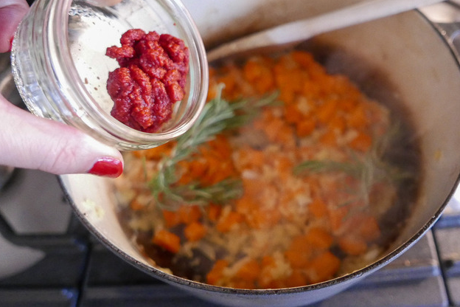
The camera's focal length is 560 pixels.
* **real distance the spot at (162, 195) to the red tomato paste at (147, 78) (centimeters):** 11.1
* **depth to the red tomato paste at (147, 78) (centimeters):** 24.6
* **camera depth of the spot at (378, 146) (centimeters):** 36.7
